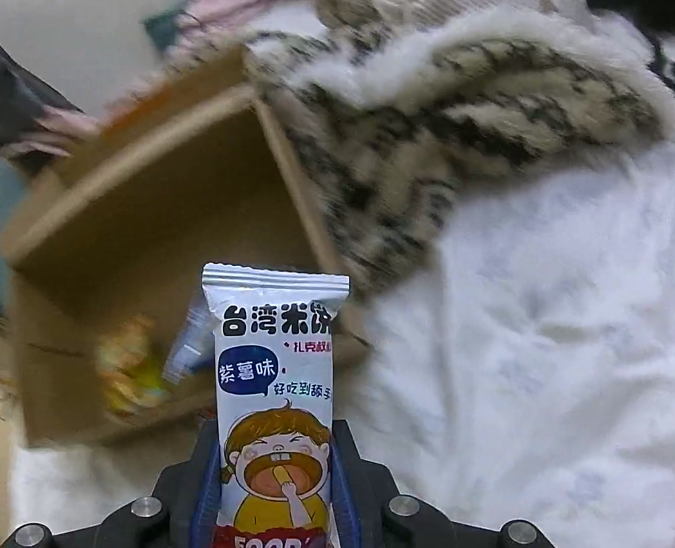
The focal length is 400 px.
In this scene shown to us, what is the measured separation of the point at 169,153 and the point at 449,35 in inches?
10.18

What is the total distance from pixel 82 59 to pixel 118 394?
1622mm

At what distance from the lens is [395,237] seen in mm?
299

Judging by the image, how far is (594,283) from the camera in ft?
0.773

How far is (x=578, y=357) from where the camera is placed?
0.708ft

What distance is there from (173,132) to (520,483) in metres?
0.359

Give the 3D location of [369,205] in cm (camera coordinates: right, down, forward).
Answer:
(2.7, -5.6, 32.5)

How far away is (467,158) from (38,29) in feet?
5.728

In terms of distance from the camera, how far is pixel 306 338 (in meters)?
0.108

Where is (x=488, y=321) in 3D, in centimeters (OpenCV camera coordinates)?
(10.5, 3.0, 25.9)

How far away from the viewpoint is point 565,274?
25.1 centimetres

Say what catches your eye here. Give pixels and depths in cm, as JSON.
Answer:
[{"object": "furry patterned blanket", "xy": [453, 116], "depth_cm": 28.7}, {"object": "box", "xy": [137, 213], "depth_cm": 31.5}, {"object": "sweet rice cake packet", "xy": [275, 393], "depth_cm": 9.8}]

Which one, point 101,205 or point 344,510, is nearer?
point 344,510

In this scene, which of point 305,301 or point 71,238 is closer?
point 305,301

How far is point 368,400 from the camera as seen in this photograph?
259 mm

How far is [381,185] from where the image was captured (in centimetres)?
31.4

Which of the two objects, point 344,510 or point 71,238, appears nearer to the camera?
point 344,510

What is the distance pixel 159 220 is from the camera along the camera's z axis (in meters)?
0.337
